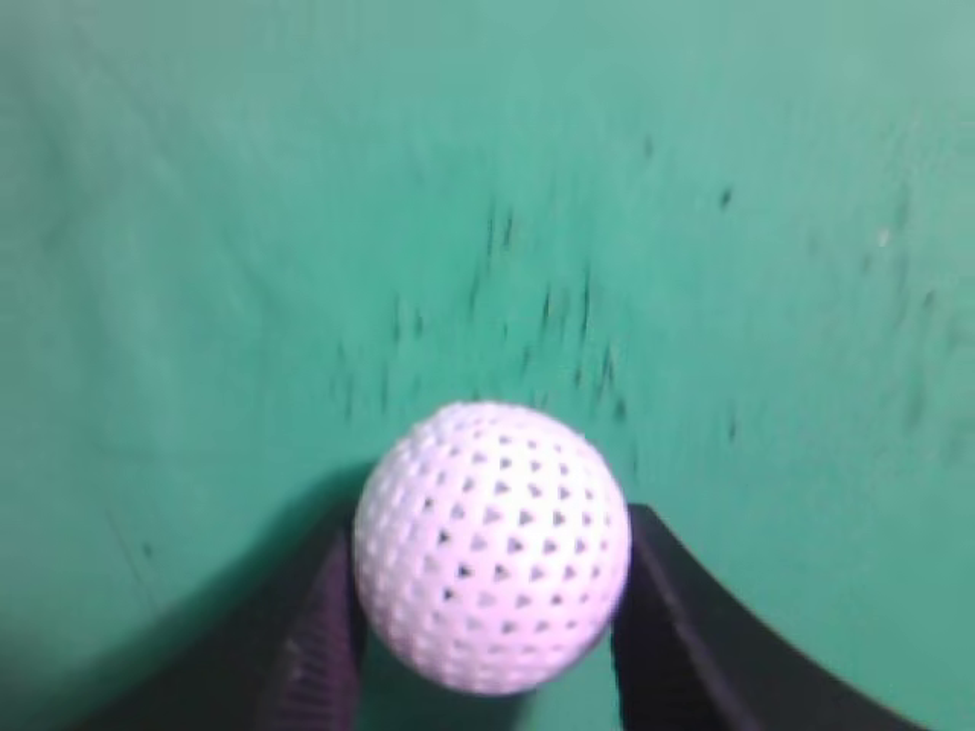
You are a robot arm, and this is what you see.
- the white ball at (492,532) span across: 4.0 centimeters
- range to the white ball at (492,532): 9.8 centimeters
